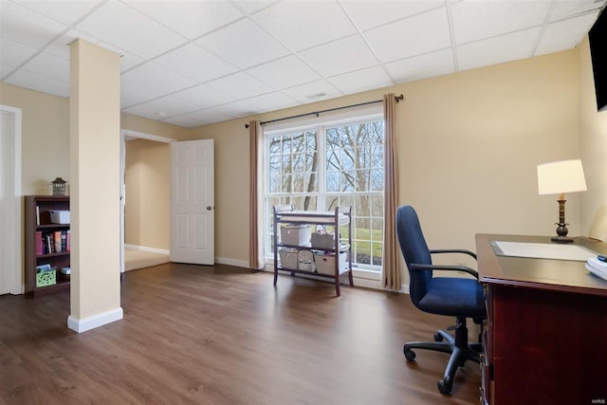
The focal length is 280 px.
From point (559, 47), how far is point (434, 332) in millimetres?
2744

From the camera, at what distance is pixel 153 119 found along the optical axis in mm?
4738

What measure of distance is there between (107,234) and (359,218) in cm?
284

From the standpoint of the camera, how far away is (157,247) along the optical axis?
577cm

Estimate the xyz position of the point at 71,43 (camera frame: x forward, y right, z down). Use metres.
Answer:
(2.44, -2.00, -1.37)

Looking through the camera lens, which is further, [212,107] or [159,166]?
[159,166]

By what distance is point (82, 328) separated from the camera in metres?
2.35

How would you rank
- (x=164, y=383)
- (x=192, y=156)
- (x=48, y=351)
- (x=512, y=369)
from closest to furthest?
1. (x=512, y=369)
2. (x=164, y=383)
3. (x=48, y=351)
4. (x=192, y=156)

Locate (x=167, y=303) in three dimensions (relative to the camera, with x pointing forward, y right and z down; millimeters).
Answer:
(3000, -1444, 1076)

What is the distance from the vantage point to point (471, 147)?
2990mm

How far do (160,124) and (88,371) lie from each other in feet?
13.4

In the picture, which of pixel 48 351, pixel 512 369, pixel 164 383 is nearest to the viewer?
pixel 512 369

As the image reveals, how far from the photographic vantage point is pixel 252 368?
1.85m

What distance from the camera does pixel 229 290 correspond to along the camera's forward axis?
346cm

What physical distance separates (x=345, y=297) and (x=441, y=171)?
5.85ft

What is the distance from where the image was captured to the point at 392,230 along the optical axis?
3.36m

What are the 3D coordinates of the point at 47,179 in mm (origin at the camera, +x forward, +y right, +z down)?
(3557, -3214, -286)

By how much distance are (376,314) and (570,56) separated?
297 cm

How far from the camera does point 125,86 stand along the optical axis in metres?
3.41

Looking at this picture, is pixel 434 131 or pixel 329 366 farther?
pixel 434 131

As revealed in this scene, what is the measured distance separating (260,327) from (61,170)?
3384 millimetres

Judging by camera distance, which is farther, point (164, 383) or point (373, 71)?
point (373, 71)

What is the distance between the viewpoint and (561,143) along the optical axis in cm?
261
